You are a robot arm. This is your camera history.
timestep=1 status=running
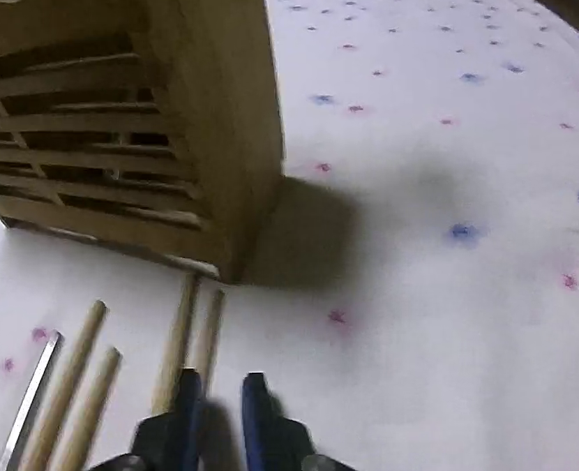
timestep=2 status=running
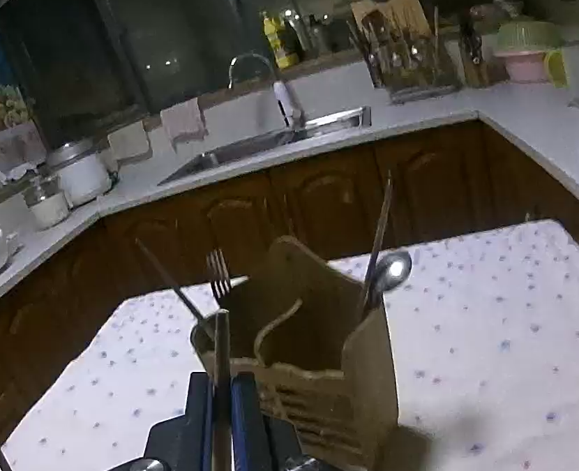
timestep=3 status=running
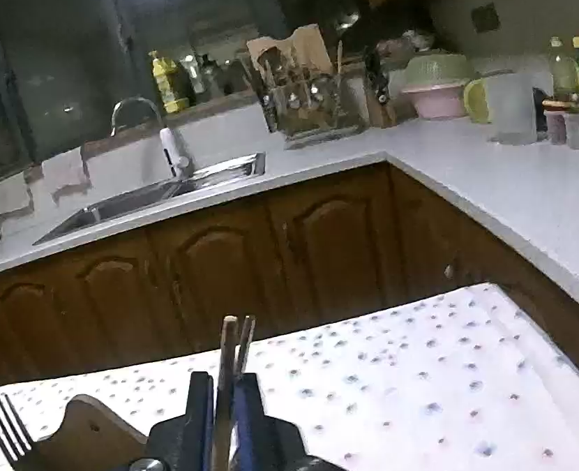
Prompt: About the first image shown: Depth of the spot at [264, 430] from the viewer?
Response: Maybe 9.1 cm.

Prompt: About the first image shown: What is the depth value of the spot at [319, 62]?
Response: It's roughly 25.9 cm from the lens.

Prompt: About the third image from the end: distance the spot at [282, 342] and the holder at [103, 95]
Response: Around 9.2 cm.

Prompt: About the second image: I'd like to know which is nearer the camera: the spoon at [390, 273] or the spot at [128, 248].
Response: The spoon at [390, 273], it seems.

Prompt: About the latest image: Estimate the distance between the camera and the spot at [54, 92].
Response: It's roughly 170.4 cm from the lens.

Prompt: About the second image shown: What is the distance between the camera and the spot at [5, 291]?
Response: It's 106.5 cm away.

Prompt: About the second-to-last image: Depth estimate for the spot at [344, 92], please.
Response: The depth is 171.9 cm.

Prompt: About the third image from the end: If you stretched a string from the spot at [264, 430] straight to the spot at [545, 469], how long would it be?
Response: Estimated: 8.6 cm.

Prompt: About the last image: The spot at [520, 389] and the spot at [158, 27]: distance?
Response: Roughly 184.6 cm.

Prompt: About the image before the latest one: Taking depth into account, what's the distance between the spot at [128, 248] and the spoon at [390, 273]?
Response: My estimate is 147.4 cm.

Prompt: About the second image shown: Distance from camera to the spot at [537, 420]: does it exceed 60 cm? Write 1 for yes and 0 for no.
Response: 0

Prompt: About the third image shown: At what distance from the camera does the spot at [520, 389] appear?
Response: Approximately 32.4 cm.

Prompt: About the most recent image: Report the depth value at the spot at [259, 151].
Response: Roughly 164.0 cm from the viewpoint.

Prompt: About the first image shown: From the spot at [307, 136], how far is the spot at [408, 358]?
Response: My estimate is 12.0 cm.

